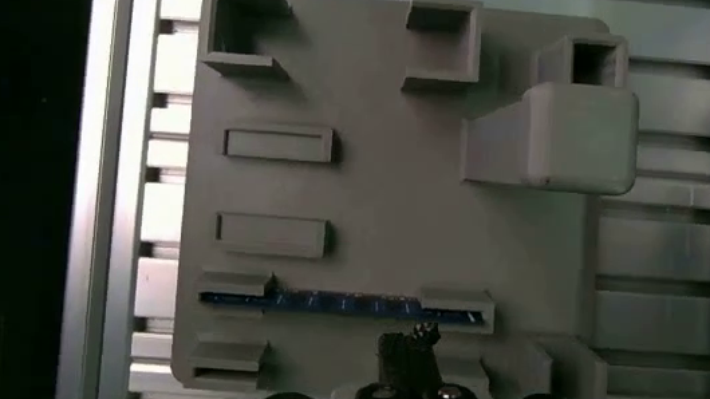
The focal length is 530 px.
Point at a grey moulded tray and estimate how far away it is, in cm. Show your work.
Location: (339, 224)
Edges: (187, 183), (589, 212)
Span in pixels = √((589 − 187)² + (212 − 183)²) = 403 px
Real span ≈ 21.0 cm
Depth = focal length × real span / span in pixels = 530 × 21.0 / 403 = 27.6 cm
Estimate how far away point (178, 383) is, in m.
0.276
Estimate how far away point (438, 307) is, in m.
0.252
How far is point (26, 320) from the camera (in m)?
1.032
